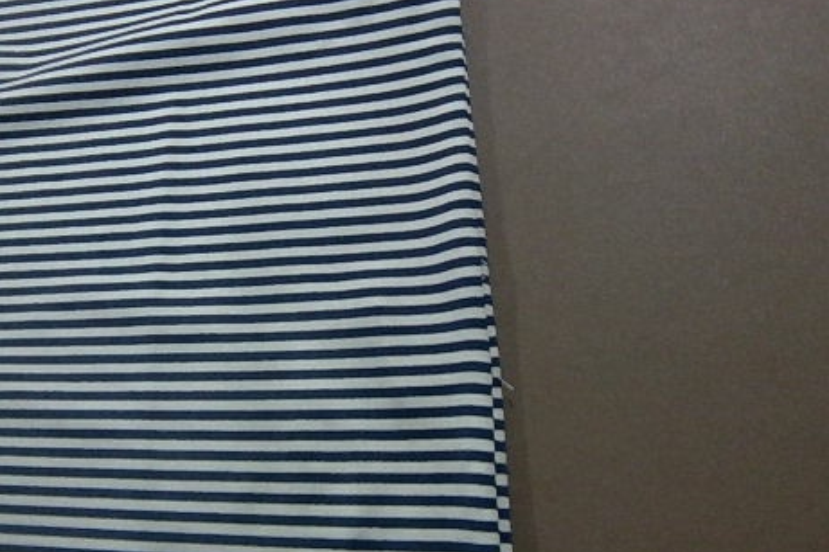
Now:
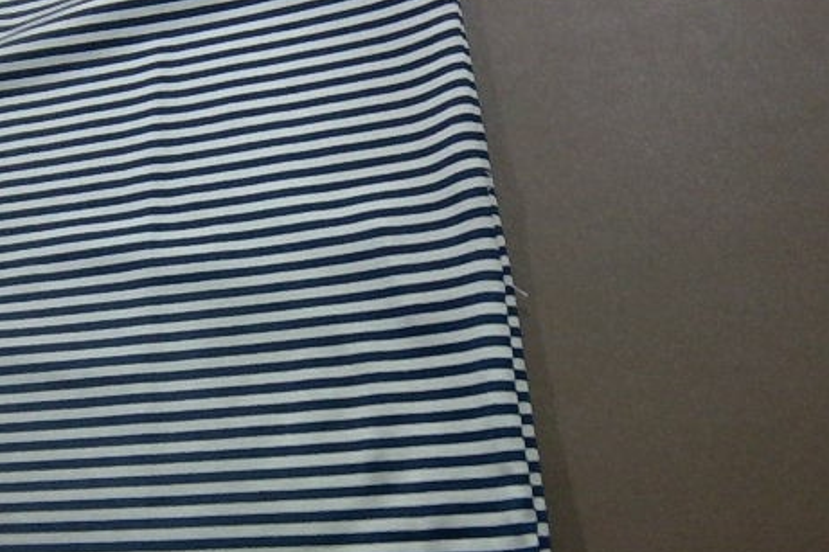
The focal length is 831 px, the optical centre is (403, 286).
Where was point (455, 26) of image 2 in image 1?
[462, 107]
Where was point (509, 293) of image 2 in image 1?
[496, 386]
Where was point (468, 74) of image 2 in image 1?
[471, 158]
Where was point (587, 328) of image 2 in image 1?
[568, 424]
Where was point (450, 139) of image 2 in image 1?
[449, 223]
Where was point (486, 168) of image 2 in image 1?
[482, 255]
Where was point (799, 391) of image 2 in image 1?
[767, 506]
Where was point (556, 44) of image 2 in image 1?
[560, 132]
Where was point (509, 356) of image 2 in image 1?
[491, 450]
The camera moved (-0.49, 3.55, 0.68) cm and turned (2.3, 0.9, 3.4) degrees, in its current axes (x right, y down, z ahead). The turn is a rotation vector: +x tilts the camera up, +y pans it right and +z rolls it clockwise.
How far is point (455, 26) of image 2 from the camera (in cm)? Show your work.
Same point in image 1: (462, 107)
Lens distortion: small
Without the rotation = (462, 107) rotated by (-2.3, -0.9, -3.4) degrees = (439, 139)
Shift in y = 139 - 26 = 113 px
Pixels from centre = 139 - 286 = -147 px
Depth = (focal length · move down - pixels from centre · move ahead) / shift = (831 · 3.55 - (-147) · 0.68) / 113 = (2950.05 - (-99.96)) / 113 = 3050.01 / 113 = 27.0 cm
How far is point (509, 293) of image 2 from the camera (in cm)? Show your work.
Same point in image 1: (496, 386)
Lens distortion: small
Without the rotation = (496, 386) rotated by (-2.3, -0.9, -3.4) degrees = (490, 414)
Shift in y = 414 - 293 = 121 px
Pixels from centre = 414 - 286 = 128 px
Depth = (focal length · move down - pixels from centre · move ahead) / shift = (831 · 3.55 - 128 · 0.68) / 121 = (2950.05 - 87.04) / 121 = 2863.01 / 121 = 23.7 cm
